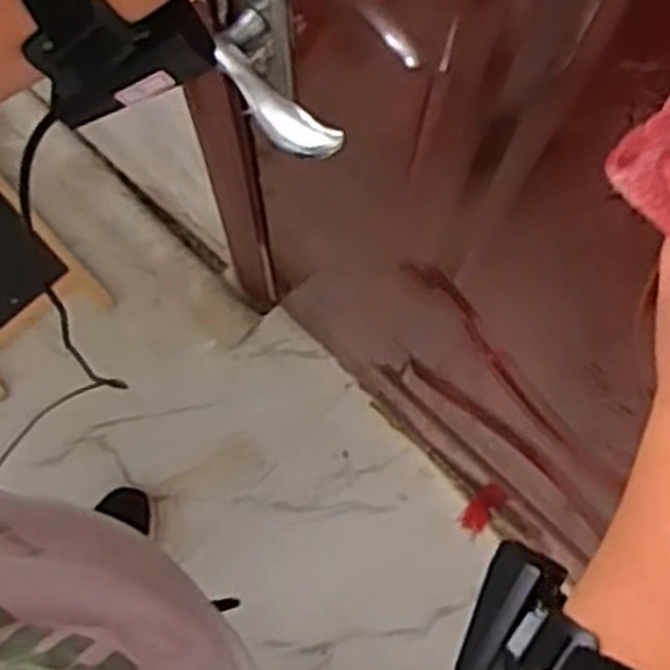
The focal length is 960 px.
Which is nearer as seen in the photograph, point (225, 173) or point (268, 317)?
point (225, 173)

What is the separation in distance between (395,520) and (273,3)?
3.393 feet

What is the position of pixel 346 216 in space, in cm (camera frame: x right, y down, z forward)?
(1.8, -19.7, 159.3)

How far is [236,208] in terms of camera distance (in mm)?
1233

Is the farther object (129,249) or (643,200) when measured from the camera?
(129,249)

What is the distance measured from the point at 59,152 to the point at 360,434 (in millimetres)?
694

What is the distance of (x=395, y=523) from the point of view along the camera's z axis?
5.089ft

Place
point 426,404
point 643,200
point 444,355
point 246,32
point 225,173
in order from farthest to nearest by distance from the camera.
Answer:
point 444,355
point 426,404
point 225,173
point 246,32
point 643,200

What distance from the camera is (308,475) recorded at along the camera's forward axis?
1.584 metres

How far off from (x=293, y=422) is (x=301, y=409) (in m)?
0.025

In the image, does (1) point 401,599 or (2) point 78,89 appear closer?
(2) point 78,89

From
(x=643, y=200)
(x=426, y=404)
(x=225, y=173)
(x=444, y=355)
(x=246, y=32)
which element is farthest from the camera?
(x=444, y=355)

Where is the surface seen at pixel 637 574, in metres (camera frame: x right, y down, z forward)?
(0.126, 0.099, 0.402)

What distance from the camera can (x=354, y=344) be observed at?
5.320 ft

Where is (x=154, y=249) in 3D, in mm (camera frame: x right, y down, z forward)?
(-310, -147, 1644)

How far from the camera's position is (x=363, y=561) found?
1.544 metres

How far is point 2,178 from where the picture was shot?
1.680 metres

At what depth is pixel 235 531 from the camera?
157.2 centimetres

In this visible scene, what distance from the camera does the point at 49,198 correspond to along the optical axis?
162.3 centimetres

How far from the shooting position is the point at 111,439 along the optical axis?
1.582 metres

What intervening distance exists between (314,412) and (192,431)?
20.5 cm

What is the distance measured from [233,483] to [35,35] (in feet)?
4.248

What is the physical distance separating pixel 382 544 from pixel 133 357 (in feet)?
1.685
